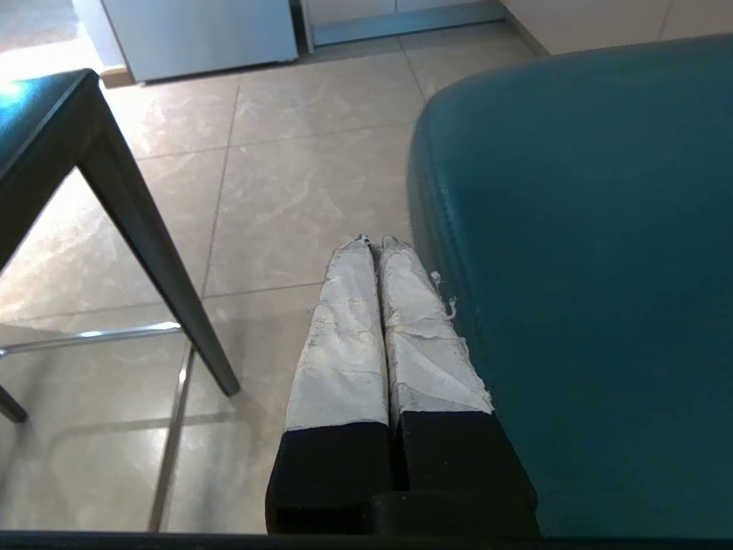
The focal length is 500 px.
So how far away from us is pixel x=234, y=276 in this picture (m)? Leave out the unit.
Answer: 1.03
Camera distance of pixel x=337, y=222 (m)? Leave out the unit.
Answer: 1.14
Pixel x=140, y=128 — depth (m)? Leave out the unit.
Answer: 1.50
